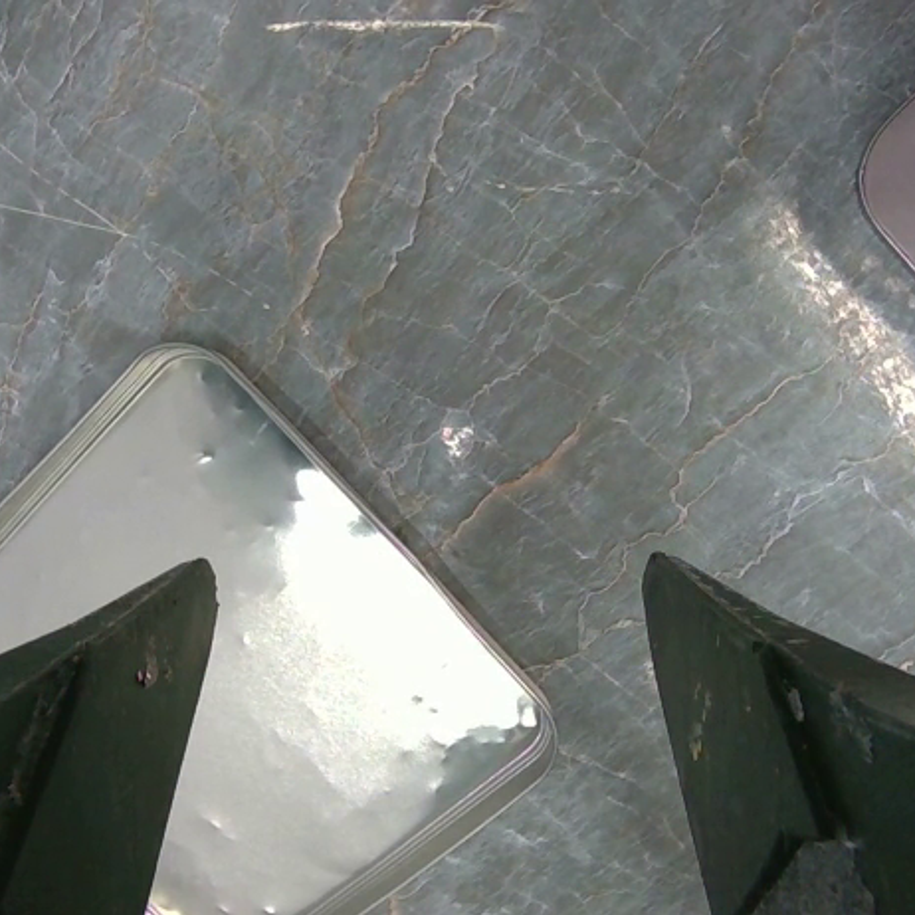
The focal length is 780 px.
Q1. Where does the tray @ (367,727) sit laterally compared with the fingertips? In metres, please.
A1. 0.022 metres left.

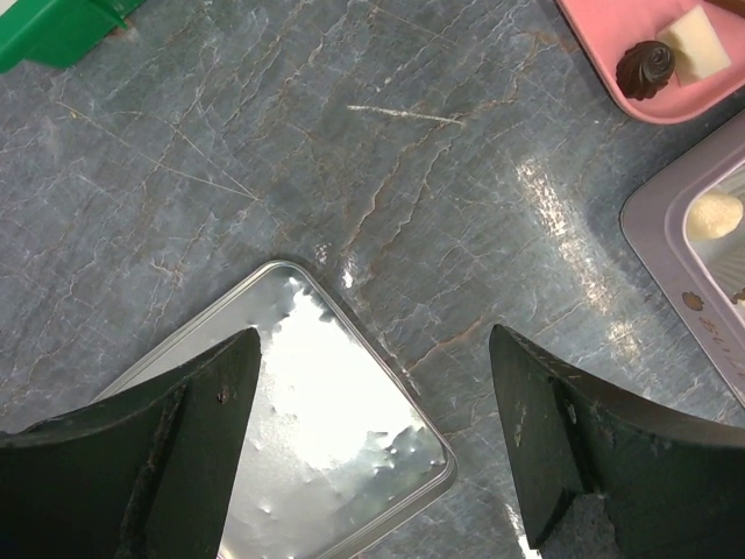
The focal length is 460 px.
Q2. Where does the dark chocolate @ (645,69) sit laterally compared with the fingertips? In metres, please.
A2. 0.142 metres right.

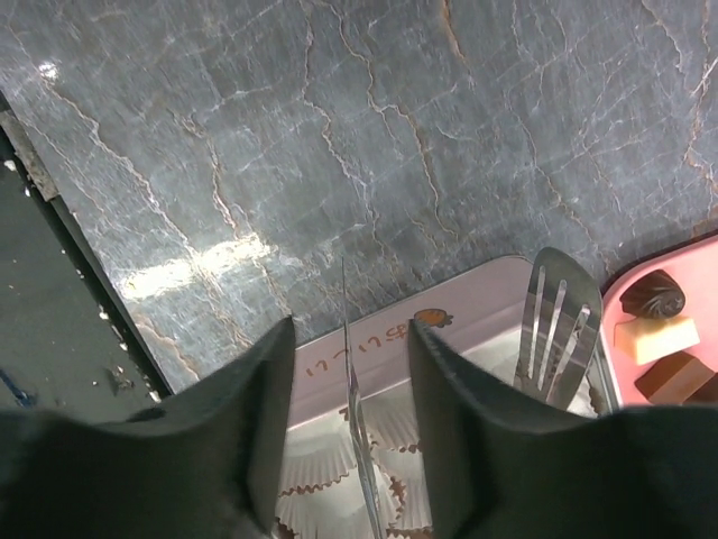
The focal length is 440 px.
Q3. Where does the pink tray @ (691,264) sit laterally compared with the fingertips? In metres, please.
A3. 0.185 metres right.

